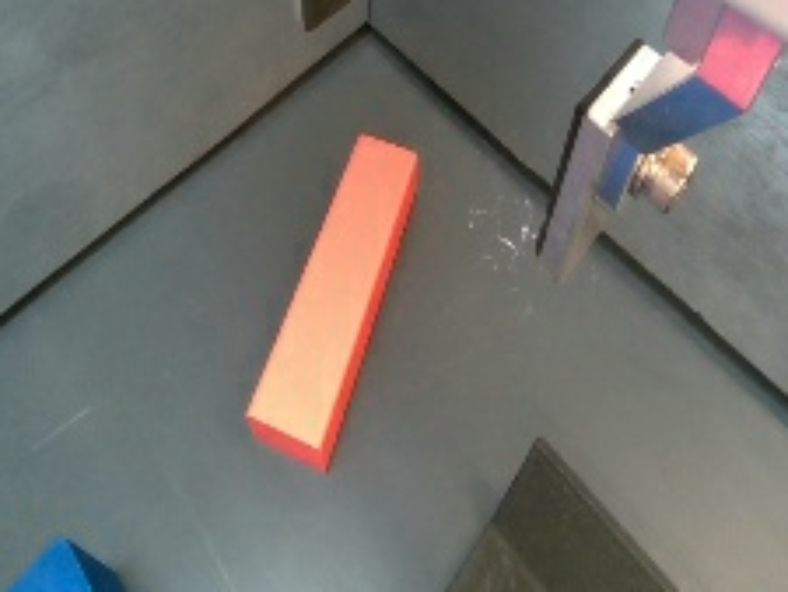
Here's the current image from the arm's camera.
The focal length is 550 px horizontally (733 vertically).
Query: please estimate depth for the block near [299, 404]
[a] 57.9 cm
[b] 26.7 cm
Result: b
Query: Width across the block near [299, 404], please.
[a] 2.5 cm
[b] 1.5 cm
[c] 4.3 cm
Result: c
